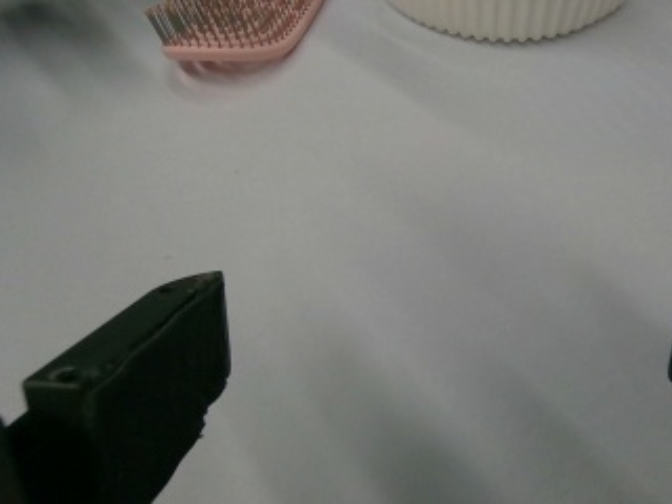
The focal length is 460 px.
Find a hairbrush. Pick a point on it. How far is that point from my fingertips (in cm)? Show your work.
Where the fingertips would meet: pixel (438, 278), depth: about 11.2 cm
Hairbrush: pixel (213, 30), depth: about 24.8 cm
Ahead = object depth - fingertip depth = 24.8 - 11.2 = 13.6 cm
Right of the fingertips: about -11.2 cm
Down from the fingertips: about -12.8 cm
Total distance = sqrt(ahead^2 + right^2 + down^2) = sqrt(13.6^2 + (-11.2)^2 + (-12.8)^2) = 21.8 cm
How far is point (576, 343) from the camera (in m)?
0.137
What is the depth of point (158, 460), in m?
0.067
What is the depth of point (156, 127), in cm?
22.3
